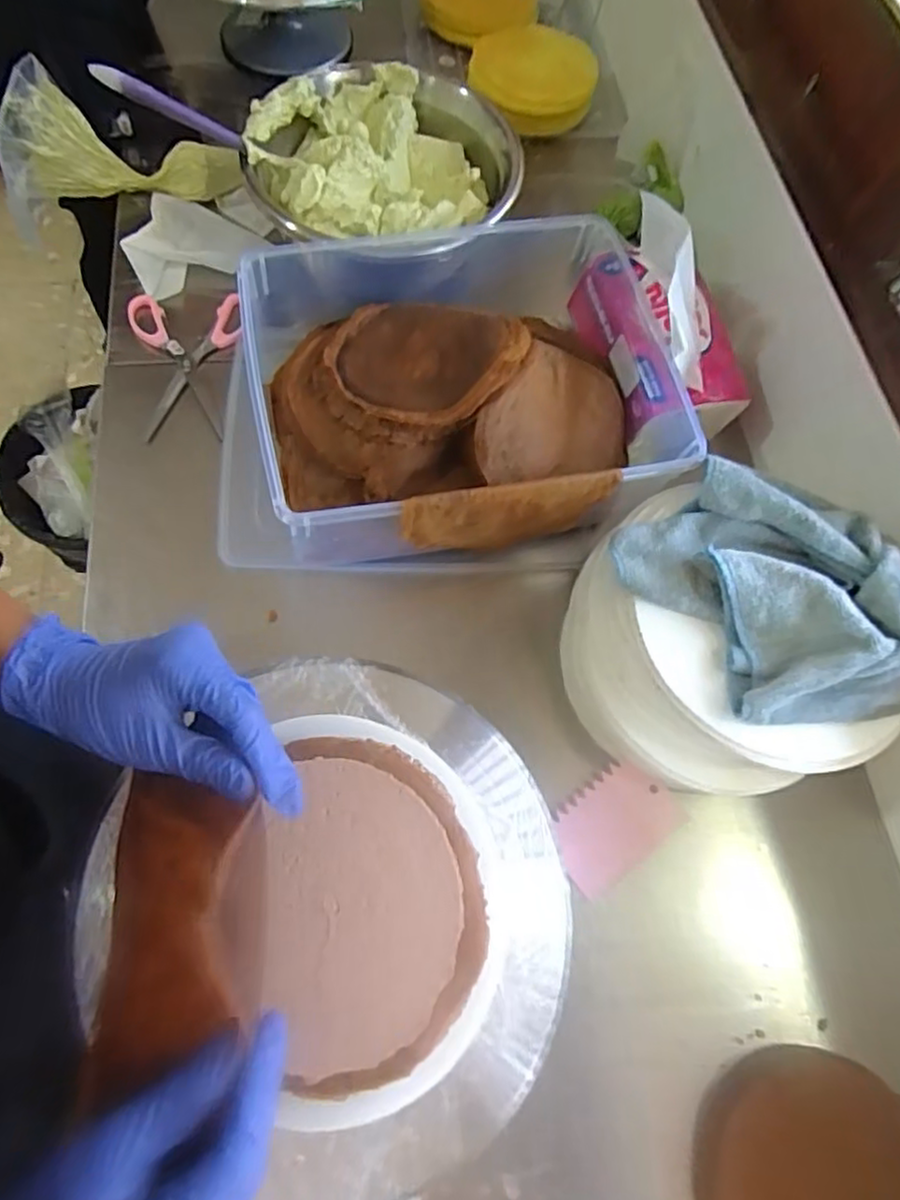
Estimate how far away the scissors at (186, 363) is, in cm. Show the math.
Edges: (148, 295), (148, 443)
Real span across the line of sight ≈ 15.8 cm
Apparent span = 443 - 295 = 148 px
Focal length ≈ 670 px
Depth = focal length × real span / apparent span = 670 × 15.8 / 148 = 71.5 cm
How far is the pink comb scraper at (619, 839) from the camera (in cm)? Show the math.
Edges: (568, 877), (670, 791)
Real span across the line of sight ≈ 11.1 cm
Apparent span = √((670 - 568)² + (877 - 791)²) = 133 px
Depth = focal length × real span / apparent span = 670 × 11.1 / 133 = 55.9 cm
